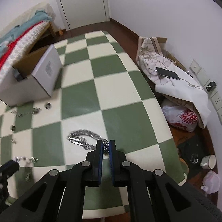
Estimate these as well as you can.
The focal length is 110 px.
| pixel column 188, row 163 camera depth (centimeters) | 45.2 |
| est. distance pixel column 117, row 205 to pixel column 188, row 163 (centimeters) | 61.1 |
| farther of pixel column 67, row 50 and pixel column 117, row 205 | pixel column 67, row 50 |
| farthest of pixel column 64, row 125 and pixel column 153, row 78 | pixel column 153, row 78 |
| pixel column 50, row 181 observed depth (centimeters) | 4.7 |
